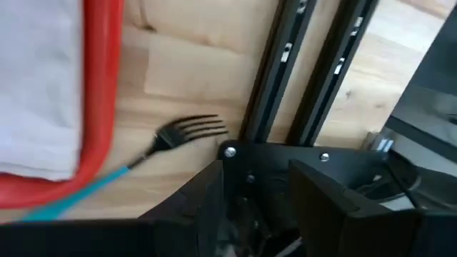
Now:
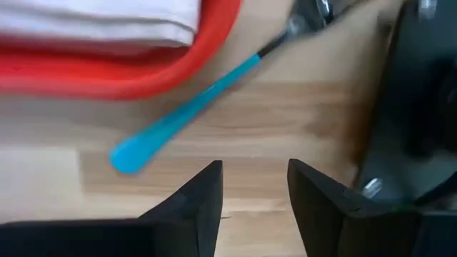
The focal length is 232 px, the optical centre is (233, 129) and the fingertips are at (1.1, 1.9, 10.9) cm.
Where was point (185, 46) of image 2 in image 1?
[65, 180]
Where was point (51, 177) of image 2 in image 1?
out of view
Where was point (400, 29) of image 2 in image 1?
[220, 158]
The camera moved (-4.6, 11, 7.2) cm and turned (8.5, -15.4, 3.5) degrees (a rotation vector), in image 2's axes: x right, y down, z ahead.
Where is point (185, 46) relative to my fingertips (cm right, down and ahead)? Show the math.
Same point in image 1: (65, 180)
Lens distortion: small
Without the rotation = (65, 180) rotated by (-8.5, 15.4, -3.5) degrees = (145, 215)
Shift in y = 215 − 46 = 169 px
Pixels from centre = 215 − 129 = 86 px
Depth = (focal length × move down − pixels from centre × move ahead) ÷ shift = (232 × 11 − 86 × 7.2) ÷ 169 = (2552 − 619.2) ÷ 169 = 1932.8 ÷ 169 = 11.4 cm
Right of the camera = (x − centre x) × depth ÷ focal length = (185 − 233) × 11.4 ÷ 232 = -2.4 cm
Down from the camera = (y − centre y) × depth ÷ focal length = (46 − 129) × 11.4 ÷ 232 = -4.1 cm
Offset = (right, down, depth) − fingertips = (-2.4, -4.1, 11.4) − (1.1, 1.9, 10.9) = (-3.5, -6.0, 0.5) cm
Between the fingers? no
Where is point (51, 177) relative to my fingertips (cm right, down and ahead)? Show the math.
Same point in image 1: out of view, so can't triangulate
Estimated depth ≈ 15.4 cm
Right of the camera = (x − centre x) × depth ÷ focal length = (51 − 233) × 15.4 ÷ 232 = -12.1 cm
Down from the camera = (y − centre y) × depth ÷ focal length = (177 − 129) × 15.4 ÷ 232 = 3.2 cm
Offset = (right, down, depth) − fingertips = (-12.1, 3.2, 15.4) − (1.1, 1.9, 10.9) = (-13.2, 1.3, 4.5) cm
Between the fingers? no
